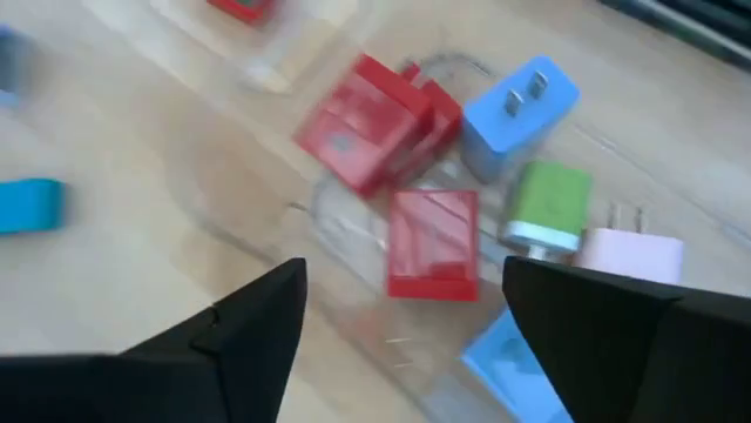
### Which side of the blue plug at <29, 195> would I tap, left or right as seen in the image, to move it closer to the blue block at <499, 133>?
left

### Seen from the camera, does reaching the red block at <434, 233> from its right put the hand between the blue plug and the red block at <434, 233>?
no

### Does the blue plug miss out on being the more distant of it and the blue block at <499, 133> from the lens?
no

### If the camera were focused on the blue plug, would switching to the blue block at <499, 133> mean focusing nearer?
yes

